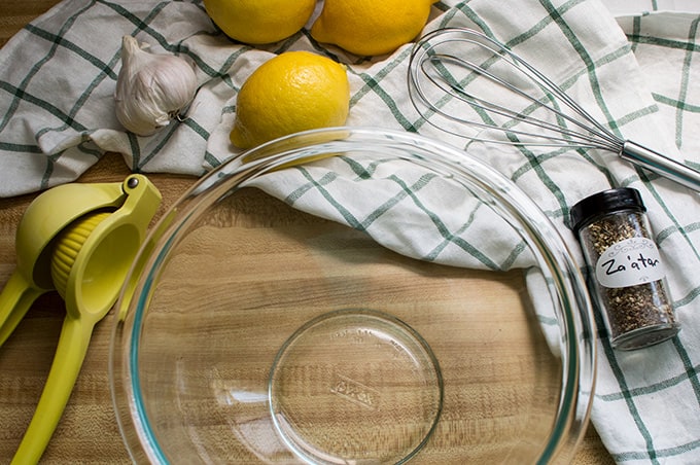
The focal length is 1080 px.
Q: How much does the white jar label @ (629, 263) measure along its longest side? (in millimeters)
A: Around 41 mm.
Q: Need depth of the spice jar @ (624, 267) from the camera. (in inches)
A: Around 26.6 in.
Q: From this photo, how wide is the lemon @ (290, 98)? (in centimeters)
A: Around 5.0 cm.
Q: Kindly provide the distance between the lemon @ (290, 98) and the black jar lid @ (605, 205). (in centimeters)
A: Around 20.9 cm.
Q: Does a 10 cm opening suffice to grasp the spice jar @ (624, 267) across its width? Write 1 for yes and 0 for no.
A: 1
